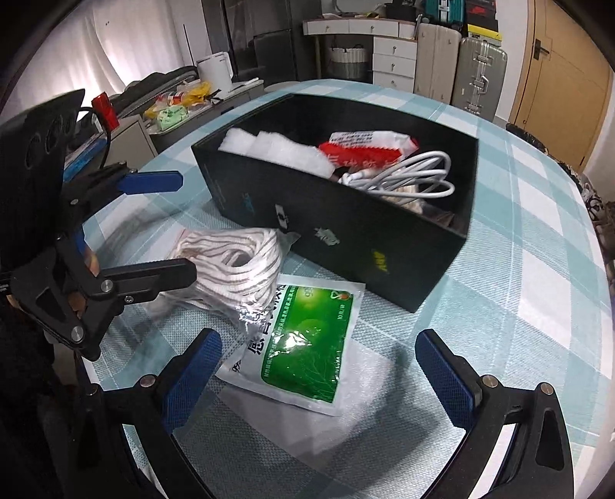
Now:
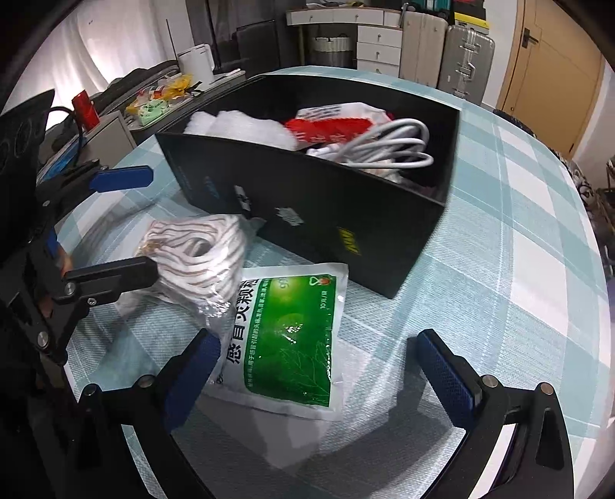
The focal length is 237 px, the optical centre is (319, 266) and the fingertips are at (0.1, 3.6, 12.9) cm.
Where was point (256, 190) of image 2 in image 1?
[294, 210]
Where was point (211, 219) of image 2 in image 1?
[248, 232]
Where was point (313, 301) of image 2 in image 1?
[332, 312]
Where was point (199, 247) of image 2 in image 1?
[237, 257]
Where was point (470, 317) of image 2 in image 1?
[481, 330]
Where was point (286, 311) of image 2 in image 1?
[308, 316]
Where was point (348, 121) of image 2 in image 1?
[380, 150]
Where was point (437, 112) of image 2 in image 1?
[458, 141]
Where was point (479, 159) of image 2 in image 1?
[493, 179]
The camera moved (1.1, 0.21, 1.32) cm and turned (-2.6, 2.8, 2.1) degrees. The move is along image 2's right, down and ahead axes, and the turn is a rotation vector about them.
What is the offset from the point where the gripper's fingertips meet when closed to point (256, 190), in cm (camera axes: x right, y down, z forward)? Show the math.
Match in image 1: (294, 210)
Lens distortion: too large to triangulate
Depth: about 11.0 cm
Right of the camera: about -3.1 cm
Down from the camera: about -3.7 cm
Offset = (right, down, depth) - fingertips = (-3.1, -3.7, 11.0) - (0.1, 3.6, 12.9) = (-3.2, -7.3, -1.9) cm
Would the fingertips close on that exact spot? no
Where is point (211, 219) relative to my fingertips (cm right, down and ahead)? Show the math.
Match in image 1: (248, 232)
Lens distortion: too large to triangulate
Depth: about 12.0 cm
Right of the camera: about -6.0 cm
Down from the camera: about -2.6 cm
Offset = (right, down, depth) - fingertips = (-6.0, -2.6, 12.0) - (0.1, 3.6, 12.9) = (-6.1, -6.2, -0.9) cm
Would the fingertips close on that exact spot? no
